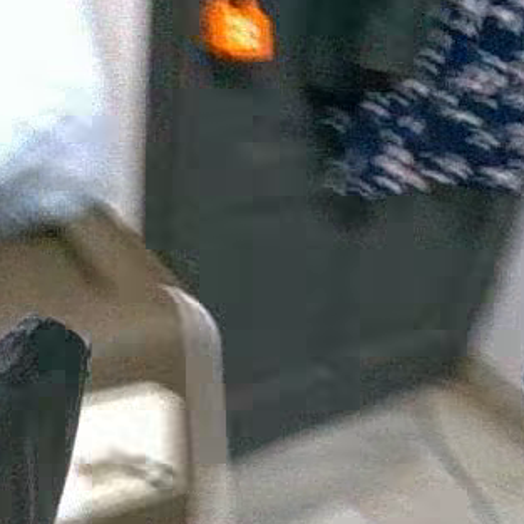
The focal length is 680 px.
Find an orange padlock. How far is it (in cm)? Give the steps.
Location: (236, 20)
Opposite edges: (201, 18), (270, 18)
Span in pixels = 270 - 201 = 69 px
Physical span ≈ 8.0 cm
Depth = focal length · physical span / span in pixels = 680 · 8.0 / 69 = 78.8 cm
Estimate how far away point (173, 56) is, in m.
0.768
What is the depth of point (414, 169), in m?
0.988
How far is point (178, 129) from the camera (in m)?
0.816
